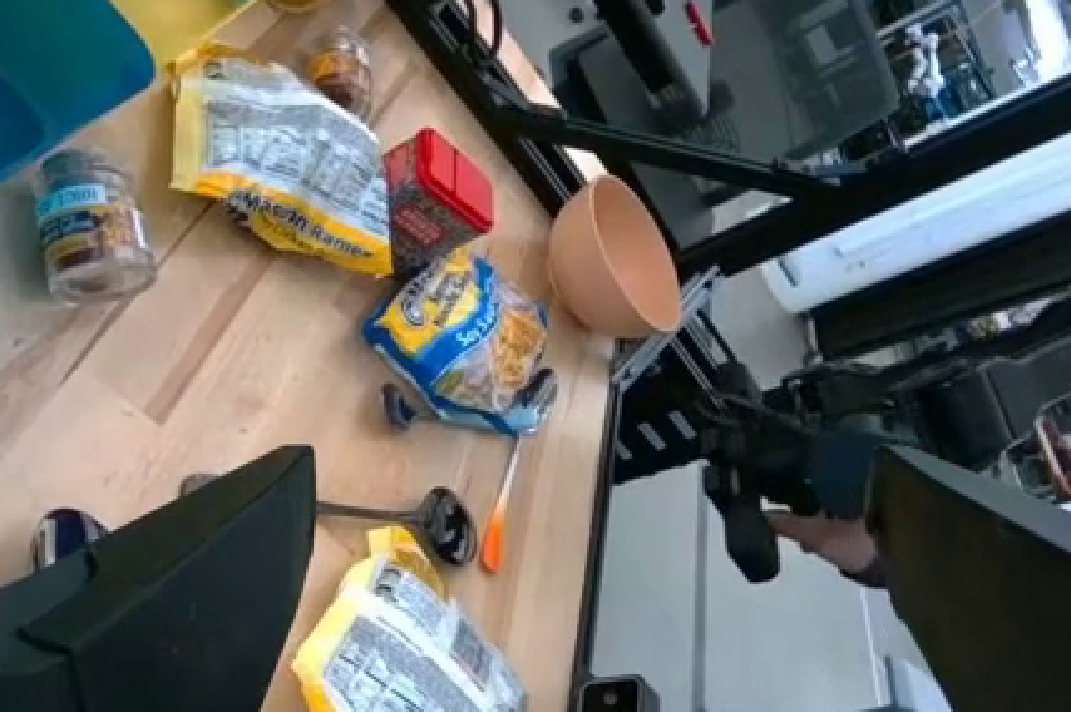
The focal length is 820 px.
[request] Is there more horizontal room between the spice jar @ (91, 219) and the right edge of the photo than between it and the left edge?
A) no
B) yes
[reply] B) yes
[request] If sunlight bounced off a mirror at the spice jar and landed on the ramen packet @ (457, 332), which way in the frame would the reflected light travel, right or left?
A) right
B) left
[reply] A) right
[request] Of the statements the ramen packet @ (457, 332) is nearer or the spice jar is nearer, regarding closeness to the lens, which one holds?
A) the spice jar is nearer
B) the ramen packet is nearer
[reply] A) the spice jar is nearer
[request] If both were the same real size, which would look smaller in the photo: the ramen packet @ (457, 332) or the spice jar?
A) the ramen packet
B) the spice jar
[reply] A) the ramen packet
